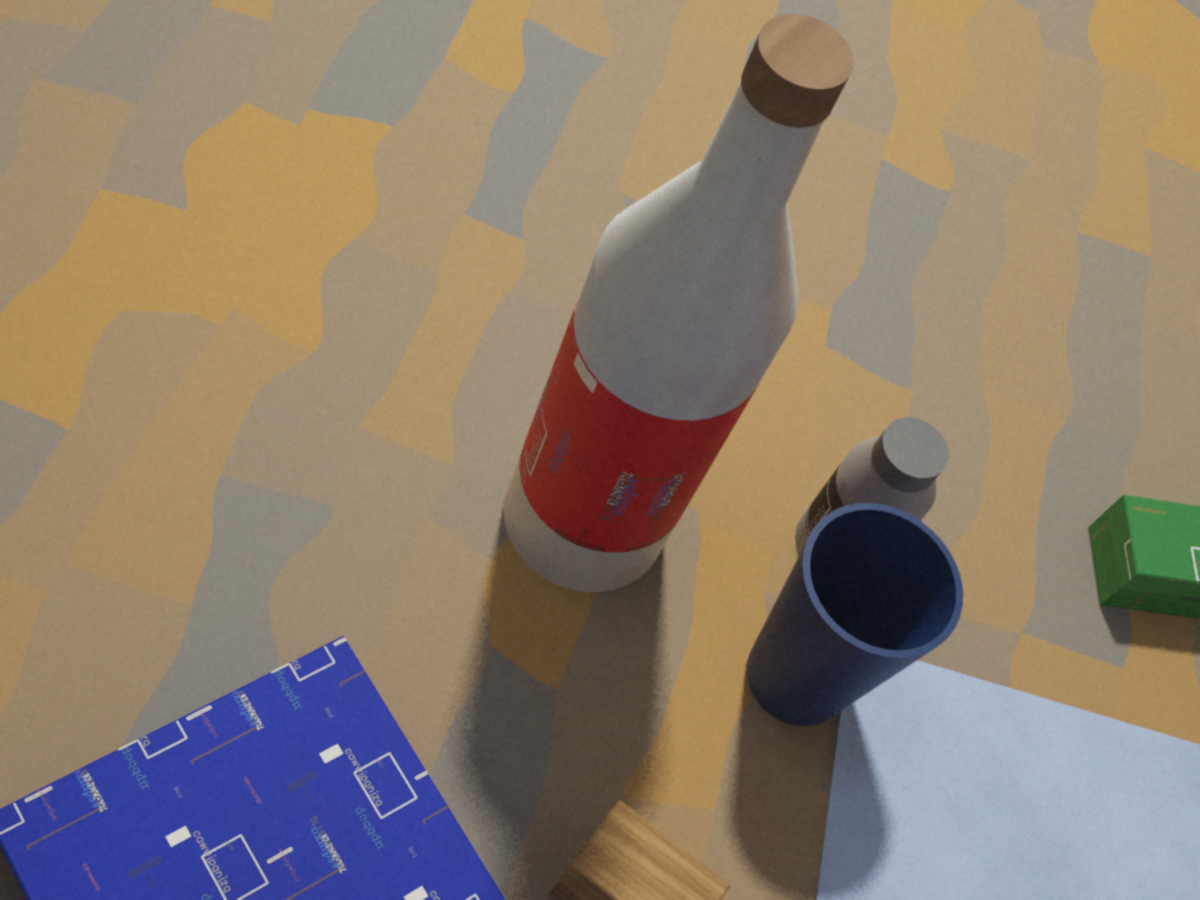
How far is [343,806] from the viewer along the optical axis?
59.1cm

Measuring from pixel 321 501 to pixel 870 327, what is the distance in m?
0.304

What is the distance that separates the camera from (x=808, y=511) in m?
0.724

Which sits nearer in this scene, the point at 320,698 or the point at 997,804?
the point at 320,698

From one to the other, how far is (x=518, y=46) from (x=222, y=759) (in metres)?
0.442

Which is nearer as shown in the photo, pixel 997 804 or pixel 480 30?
pixel 997 804

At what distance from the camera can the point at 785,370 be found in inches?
30.89

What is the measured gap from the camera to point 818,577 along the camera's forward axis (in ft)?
2.182

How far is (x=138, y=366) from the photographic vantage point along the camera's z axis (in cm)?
70.1

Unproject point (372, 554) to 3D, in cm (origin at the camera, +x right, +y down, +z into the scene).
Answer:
(-10.0, 4.6, 68.1)

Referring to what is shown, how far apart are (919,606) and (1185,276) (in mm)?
356

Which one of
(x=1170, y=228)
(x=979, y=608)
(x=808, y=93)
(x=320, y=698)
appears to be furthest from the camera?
(x=1170, y=228)

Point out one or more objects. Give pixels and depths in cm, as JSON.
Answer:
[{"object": "cup", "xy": [867, 596], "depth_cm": 66.8}]

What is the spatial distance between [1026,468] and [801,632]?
22.8 cm

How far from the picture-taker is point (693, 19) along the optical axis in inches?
35.33

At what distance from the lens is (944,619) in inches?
24.23

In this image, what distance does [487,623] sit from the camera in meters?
0.677

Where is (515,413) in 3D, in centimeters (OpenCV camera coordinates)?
(-4.0, -1.7, 73.5)
